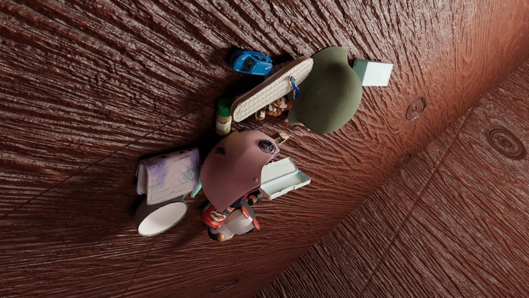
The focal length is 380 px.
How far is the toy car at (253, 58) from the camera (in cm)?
85.6
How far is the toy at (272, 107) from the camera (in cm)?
103.7
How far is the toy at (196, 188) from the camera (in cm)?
110.9
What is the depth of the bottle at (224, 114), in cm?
95.5
